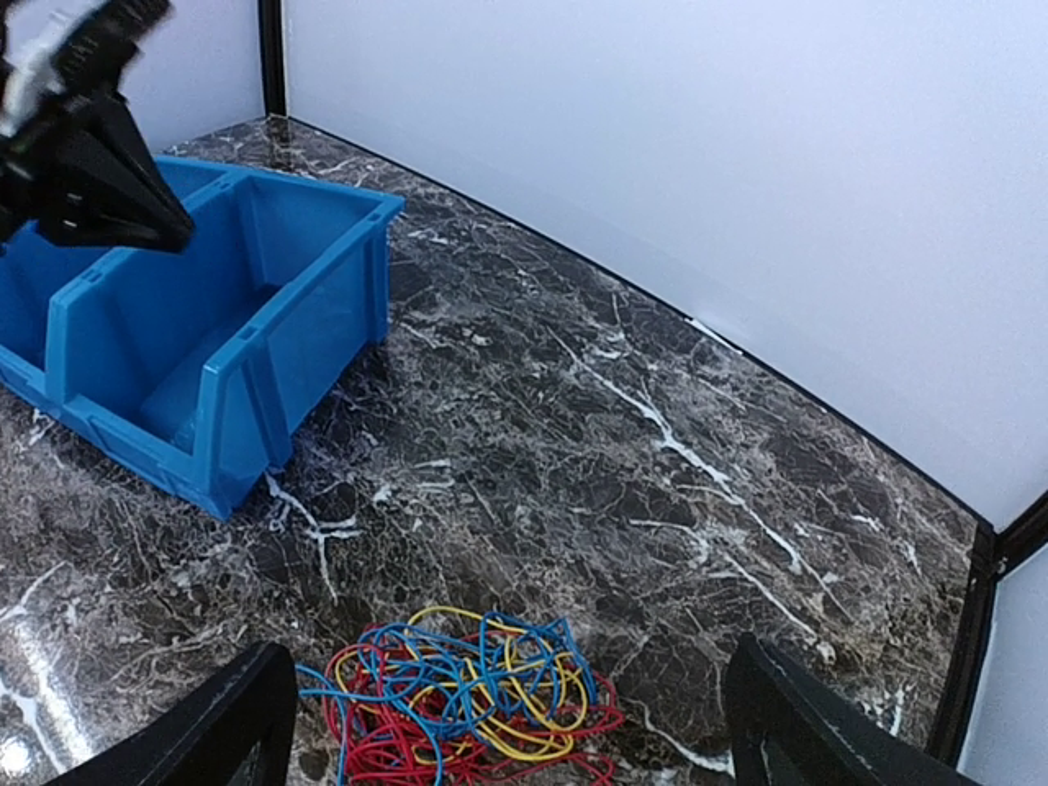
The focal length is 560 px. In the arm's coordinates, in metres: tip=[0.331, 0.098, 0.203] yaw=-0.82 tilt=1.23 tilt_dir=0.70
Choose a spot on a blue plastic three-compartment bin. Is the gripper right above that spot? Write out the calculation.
Blue plastic three-compartment bin: at (187, 361)
Going straight down, the gripper lands at: (456, 776)
Offset right in the picture ~ -0.231 m
Offset up in the picture ~ 0.267 m
Picture right, in the arm's axes = (cos(yaw), sin(yaw)) = (cos(-0.82), sin(-0.82)) = (0.682, -0.731)
Picture up, in the arm's axes = (-sin(yaw), cos(yaw)) = (0.731, 0.682)
Move = offset right * picture right + offset up * picture up = -0.231 * (0.682, -0.731) + 0.267 * (0.731, 0.682) = (0.038, 0.351) m
Target = tip + move = (0.331, 0.098) + (0.038, 0.351) = (0.369, 0.449) m
Length of the move = sqrt(0.038**2 + 0.351**2) = 0.353 m
Lined up (within 0.02 m)? 0.353 >= 0.02, so no
